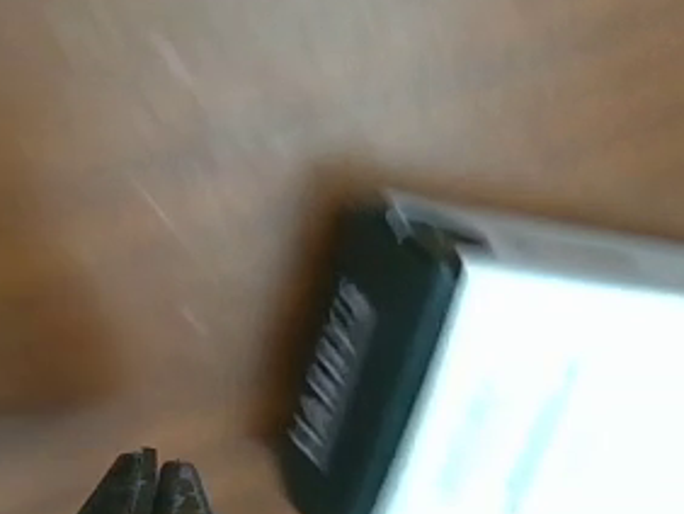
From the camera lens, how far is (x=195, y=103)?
155mm

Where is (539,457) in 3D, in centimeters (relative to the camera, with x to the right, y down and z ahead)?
(3.2, 3.3, 16.1)

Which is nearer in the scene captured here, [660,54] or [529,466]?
[529,466]

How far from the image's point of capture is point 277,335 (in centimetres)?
17.6

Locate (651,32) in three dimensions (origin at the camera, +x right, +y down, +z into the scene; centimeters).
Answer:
(5.4, -4.0, 18.0)

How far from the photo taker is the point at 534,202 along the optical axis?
0.184m

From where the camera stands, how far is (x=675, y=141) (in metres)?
0.190

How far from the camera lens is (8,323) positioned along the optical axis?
0.157 metres

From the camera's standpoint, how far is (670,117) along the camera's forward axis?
0.188 metres

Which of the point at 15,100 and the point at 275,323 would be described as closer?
the point at 15,100

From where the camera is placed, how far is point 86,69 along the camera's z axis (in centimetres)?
14.7

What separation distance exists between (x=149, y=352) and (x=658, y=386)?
0.087 meters

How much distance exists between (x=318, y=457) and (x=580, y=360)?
4.7 centimetres

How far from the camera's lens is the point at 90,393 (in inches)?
6.58

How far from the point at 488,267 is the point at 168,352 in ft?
0.197

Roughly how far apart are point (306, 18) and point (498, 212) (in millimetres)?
53

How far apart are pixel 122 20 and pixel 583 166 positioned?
0.090m

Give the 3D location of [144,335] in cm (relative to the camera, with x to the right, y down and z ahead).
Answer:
(-3.6, 1.4, 16.7)

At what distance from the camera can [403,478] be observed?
6.05 inches

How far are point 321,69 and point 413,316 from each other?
0.044 meters

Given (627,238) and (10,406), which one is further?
(627,238)
